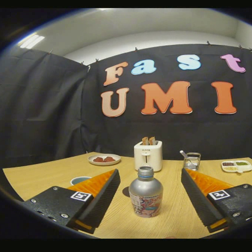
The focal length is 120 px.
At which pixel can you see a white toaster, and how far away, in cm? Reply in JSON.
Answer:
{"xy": [148, 155], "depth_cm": 57.6}

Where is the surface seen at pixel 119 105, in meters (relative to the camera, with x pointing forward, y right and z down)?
(1.067, -0.062, -0.199)

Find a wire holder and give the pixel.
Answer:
[191, 161]

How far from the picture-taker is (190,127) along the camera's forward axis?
0.778 meters

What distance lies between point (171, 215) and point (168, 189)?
0.169 m

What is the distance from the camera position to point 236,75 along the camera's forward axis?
57.0 cm

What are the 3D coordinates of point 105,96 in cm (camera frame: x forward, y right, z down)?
(114.8, -20.6, -32.1)

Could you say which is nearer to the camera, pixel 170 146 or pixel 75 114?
pixel 170 146

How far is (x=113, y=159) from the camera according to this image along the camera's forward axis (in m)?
0.786

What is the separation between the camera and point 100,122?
46.72 inches

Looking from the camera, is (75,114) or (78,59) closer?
(75,114)

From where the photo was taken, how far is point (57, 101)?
3.334ft

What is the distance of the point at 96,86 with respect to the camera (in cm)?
121.7

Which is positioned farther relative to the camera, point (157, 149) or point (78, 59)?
point (78, 59)

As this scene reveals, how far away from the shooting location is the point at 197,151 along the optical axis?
0.752 m

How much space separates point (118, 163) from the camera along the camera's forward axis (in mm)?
745

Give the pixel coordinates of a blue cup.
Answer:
[79,180]

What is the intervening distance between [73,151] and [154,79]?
3.369 ft

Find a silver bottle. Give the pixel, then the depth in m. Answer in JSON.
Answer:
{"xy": [146, 193], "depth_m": 0.212}

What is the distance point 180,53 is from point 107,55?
980mm

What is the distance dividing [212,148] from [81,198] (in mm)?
898

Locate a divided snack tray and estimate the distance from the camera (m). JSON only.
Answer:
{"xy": [237, 166], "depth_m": 0.398}

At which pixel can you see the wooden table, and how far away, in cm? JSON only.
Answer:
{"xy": [53, 174], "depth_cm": 49.8}
